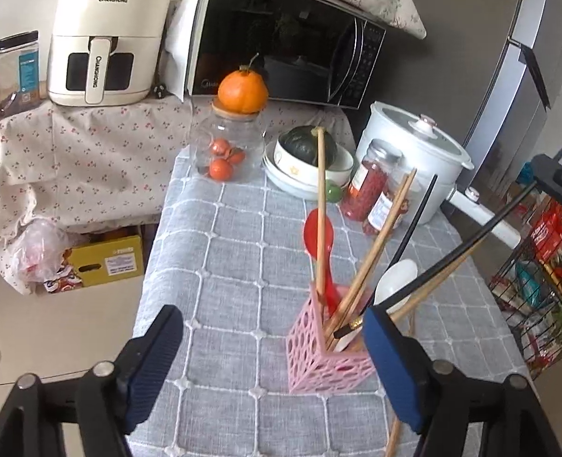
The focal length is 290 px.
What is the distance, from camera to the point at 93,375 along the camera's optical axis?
0.06 meters

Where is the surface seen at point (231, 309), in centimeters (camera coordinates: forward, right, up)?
(31.9, -5.7, -9.2)

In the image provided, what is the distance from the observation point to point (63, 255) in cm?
49.4

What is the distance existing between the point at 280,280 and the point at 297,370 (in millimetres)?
141

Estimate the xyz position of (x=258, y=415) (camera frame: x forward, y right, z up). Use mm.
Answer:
(234, -20, -177)

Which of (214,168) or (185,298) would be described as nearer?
(185,298)

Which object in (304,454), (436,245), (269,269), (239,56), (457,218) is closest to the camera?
(304,454)

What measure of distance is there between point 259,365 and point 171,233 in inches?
8.70

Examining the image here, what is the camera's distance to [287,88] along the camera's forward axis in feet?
1.91

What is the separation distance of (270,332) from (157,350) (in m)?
0.24

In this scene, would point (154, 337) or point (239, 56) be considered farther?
point (239, 56)

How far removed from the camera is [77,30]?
31.8cm

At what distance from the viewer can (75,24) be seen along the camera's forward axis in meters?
0.31

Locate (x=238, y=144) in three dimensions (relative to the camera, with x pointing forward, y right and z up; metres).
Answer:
(0.534, -0.081, 0.160)

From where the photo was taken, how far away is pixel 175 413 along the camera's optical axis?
21.3 centimetres

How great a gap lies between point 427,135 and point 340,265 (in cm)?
31.9

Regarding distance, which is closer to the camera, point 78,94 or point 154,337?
point 154,337

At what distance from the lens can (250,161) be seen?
1.844ft

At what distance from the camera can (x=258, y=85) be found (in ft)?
1.35

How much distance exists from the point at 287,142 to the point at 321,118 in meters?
0.28

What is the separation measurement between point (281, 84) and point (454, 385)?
617mm

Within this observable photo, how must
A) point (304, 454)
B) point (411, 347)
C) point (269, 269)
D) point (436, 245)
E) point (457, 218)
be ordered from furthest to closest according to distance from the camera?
point (457, 218), point (436, 245), point (269, 269), point (304, 454), point (411, 347)

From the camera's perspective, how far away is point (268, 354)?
0.29 meters
